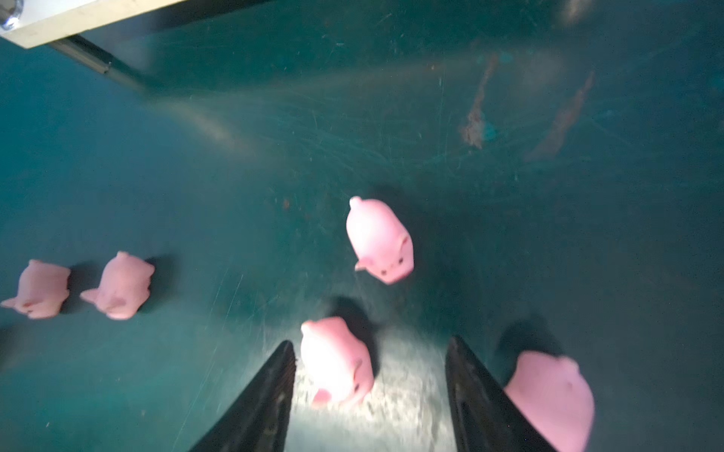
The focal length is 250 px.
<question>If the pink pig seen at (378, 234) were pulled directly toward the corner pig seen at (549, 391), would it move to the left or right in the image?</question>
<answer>right</answer>
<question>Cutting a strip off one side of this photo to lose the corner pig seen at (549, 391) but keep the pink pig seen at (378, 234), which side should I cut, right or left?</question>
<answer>right</answer>
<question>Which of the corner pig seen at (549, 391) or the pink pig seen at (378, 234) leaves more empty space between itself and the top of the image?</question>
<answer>the corner pig</answer>
